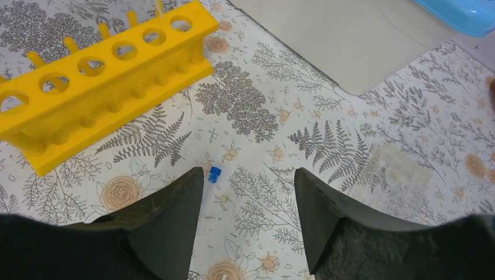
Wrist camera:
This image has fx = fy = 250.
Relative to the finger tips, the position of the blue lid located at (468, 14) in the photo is higher.
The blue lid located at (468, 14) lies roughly 24.2 cm from the fingertips.
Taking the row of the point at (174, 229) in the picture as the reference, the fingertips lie above it.
